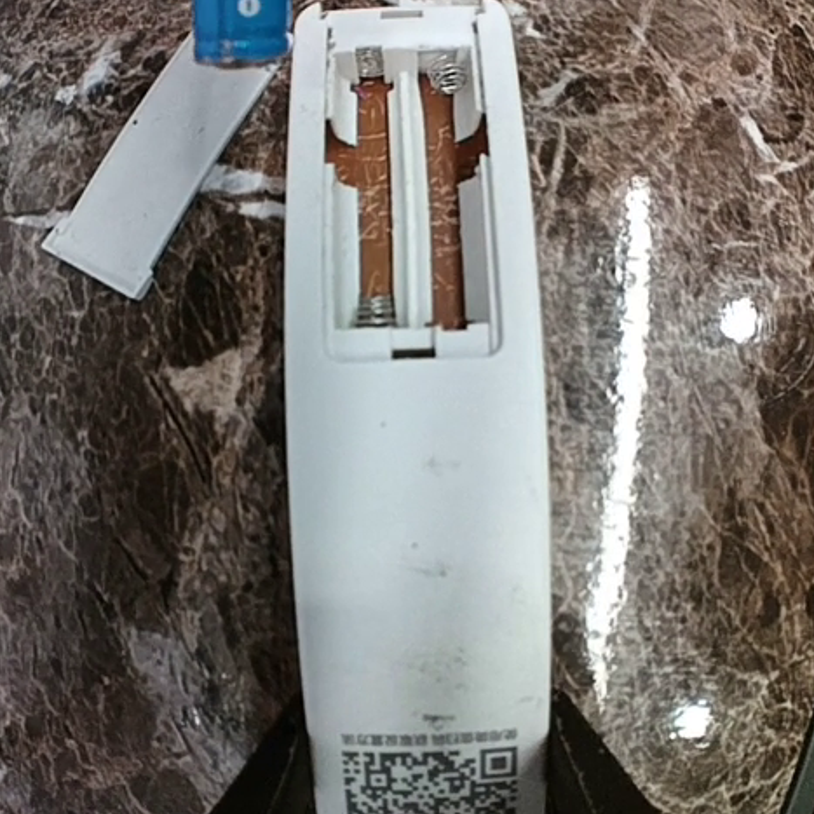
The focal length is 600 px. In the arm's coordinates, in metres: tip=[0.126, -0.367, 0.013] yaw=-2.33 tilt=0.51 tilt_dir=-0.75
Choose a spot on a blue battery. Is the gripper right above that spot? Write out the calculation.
Blue battery: pixel (241, 18)
Where the gripper would land: (432, 720)
Offset right in the image: about -0.017 m
Offset up in the image: about 0.088 m
Image right, in the arm's axes = (cos(yaw), sin(yaw)) = (cos(-2.33), sin(-2.33)) = (-0.688, -0.725)
Image up, in the arm's axes = (-sin(yaw), cos(yaw)) = (0.725, -0.688)
Move = offset right * image right + offset up * image up = -0.017 * (-0.688, -0.725) + 0.088 * (0.725, -0.688) = (0.075, -0.048) m
Goal = tip + move = (0.126, -0.367) + (0.075, -0.048) = (0.201, -0.415) m
Length of the move = sqrt(0.075^2 + (-0.048)^2) = 0.089 m
Lined up (within 0.02 m)? 0.089 >= 0.02, so no
